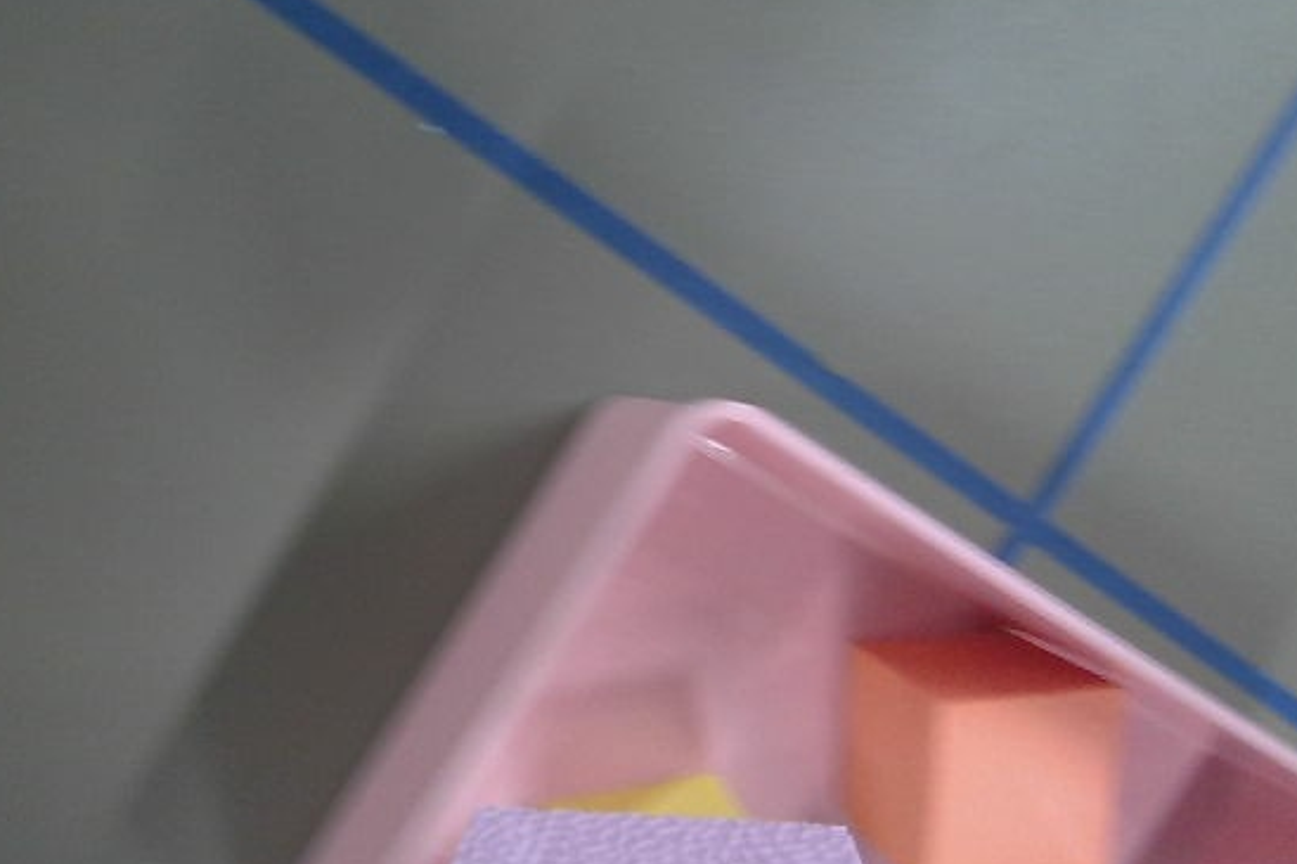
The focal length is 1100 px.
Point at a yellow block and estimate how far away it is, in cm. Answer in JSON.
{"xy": [699, 794], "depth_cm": 35.5}
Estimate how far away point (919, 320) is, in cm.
34.7
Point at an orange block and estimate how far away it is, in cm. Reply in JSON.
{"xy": [983, 739], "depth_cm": 31.6}
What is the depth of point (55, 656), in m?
0.319
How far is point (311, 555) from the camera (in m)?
0.325
